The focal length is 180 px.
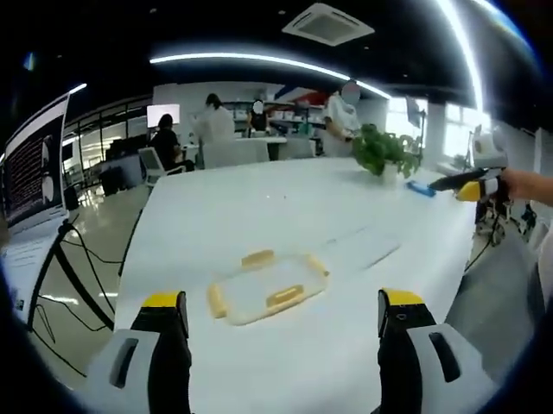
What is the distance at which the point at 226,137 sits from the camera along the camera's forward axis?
86.86 inches

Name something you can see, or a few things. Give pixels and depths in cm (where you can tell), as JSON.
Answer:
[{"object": "white table", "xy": [258, 203], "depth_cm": 59.4}, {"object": "potted green plant", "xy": [384, 151], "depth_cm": 73.3}, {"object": "stand", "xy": [76, 279]}, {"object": "clear plastic container", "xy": [267, 287]}]

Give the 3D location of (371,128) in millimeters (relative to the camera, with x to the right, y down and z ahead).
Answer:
(475, -423, 832)

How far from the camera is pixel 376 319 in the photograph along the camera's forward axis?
21.1cm

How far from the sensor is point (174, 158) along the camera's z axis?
1.902 m

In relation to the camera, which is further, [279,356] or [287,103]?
[287,103]

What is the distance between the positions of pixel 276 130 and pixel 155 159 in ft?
12.703

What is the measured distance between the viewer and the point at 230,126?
222.9cm

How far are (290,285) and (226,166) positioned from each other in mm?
980

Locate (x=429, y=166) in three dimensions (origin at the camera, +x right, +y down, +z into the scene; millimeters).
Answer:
(3611, -990, 3357)

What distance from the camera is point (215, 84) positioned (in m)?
3.957

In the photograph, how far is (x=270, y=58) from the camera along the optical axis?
2.897 m

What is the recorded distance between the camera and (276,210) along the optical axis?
1.786 ft

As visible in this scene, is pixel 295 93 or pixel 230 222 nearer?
pixel 230 222

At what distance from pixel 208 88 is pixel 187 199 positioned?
4.865 metres

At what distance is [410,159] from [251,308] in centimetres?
95.9

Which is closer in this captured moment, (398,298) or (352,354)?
(398,298)

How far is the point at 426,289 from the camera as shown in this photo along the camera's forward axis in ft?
0.795
